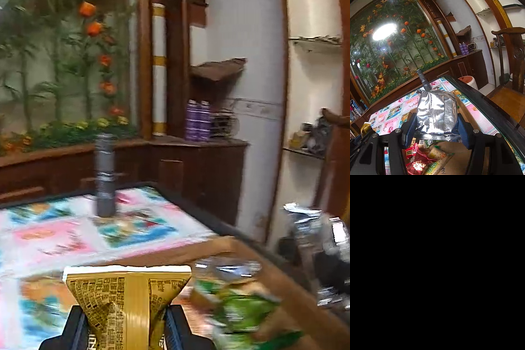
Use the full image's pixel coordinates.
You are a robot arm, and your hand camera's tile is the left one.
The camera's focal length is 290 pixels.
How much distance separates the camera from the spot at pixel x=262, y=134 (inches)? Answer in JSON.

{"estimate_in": 65.2}

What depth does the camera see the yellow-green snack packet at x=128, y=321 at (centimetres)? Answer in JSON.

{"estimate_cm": 9.5}

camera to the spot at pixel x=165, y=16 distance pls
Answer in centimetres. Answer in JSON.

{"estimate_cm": 156.1}

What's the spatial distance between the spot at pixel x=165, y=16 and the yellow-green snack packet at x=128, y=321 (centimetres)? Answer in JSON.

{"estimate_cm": 178.3}

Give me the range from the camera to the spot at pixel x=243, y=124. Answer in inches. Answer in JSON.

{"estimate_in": 69.1}

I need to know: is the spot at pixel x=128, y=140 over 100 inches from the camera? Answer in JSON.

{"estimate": false}

